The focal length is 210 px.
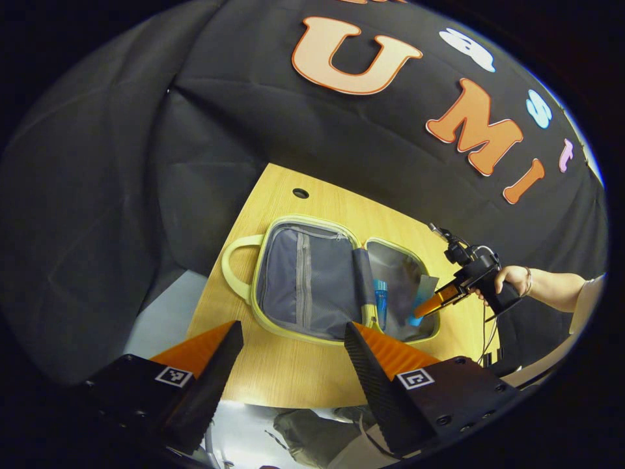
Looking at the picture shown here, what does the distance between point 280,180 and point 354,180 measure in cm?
27.5

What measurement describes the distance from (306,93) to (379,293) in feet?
2.169

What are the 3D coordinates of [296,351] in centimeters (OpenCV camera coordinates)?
(-2.4, 23.5, 31.5)

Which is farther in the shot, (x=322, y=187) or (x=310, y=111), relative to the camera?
(x=322, y=187)

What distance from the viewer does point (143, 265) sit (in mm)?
637

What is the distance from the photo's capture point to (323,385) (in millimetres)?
278

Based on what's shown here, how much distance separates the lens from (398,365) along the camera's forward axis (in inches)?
3.25

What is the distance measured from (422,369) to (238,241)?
426 millimetres

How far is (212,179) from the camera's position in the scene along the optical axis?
27.38 inches

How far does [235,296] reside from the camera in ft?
1.151

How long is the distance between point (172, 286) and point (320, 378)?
3.338ft

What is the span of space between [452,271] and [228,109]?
1125mm

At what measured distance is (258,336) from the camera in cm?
31.1

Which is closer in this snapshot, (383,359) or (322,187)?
(383,359)

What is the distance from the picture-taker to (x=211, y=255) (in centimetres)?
91.3

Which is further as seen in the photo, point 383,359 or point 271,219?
point 271,219

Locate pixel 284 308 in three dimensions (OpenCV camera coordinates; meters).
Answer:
(-0.049, 0.152, 0.353)

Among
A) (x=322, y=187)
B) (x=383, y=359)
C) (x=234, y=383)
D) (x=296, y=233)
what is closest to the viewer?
(x=383, y=359)

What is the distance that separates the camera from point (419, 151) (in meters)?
0.596

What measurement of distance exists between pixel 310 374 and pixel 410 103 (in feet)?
2.545

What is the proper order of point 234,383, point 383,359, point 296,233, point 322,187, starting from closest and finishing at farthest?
point 383,359, point 234,383, point 296,233, point 322,187

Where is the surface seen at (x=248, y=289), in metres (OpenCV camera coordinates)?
(-0.114, 0.112, 0.349)

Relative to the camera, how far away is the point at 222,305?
0.327m
